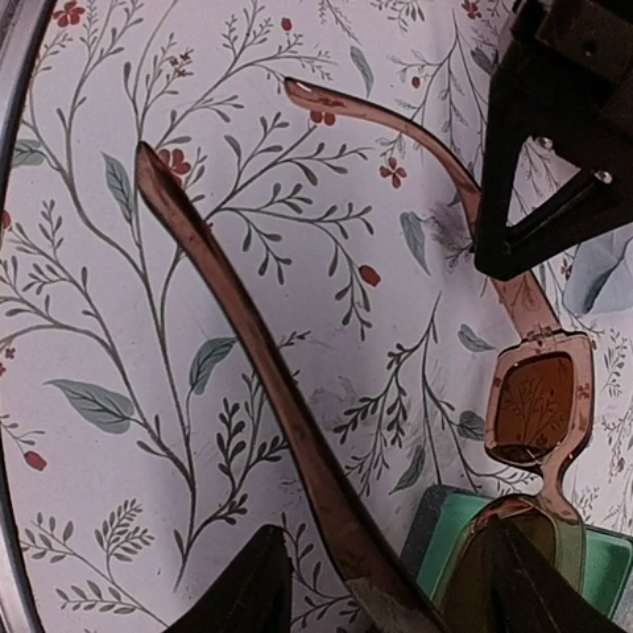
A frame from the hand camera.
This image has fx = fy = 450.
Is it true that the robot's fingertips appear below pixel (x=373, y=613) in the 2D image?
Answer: No.
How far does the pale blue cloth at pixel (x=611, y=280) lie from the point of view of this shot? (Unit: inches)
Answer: The camera sees the pale blue cloth at a depth of 11.1in.
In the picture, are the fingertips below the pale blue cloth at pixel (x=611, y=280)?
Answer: Yes.
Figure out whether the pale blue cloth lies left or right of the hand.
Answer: Measured against the claw, the pale blue cloth lies right.
